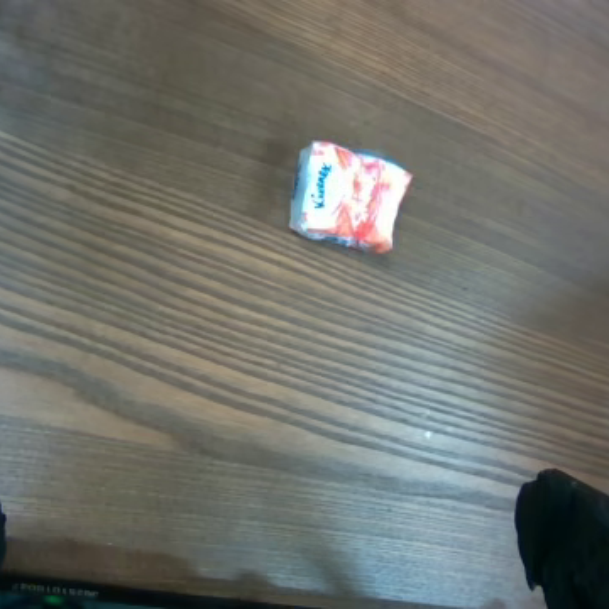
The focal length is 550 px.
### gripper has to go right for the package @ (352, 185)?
yes

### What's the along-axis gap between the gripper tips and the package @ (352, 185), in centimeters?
26.2

